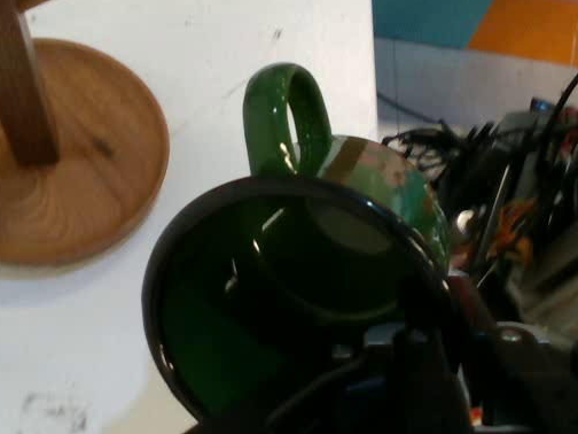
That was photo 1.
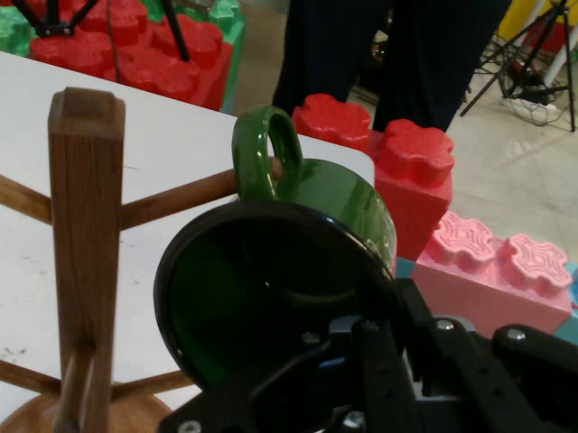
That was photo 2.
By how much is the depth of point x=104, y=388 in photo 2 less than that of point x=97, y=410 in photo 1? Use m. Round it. 0.08 metres.
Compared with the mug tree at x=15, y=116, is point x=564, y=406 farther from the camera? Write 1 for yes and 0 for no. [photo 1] 0
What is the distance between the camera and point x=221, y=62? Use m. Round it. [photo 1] About 0.46 metres.
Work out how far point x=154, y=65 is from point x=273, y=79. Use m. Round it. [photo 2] About 1.16 metres.
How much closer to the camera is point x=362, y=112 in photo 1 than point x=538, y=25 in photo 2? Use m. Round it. 2.12 metres.
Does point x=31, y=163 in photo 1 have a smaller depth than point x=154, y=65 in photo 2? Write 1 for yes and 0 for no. 1
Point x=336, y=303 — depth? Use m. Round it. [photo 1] About 0.23 metres.
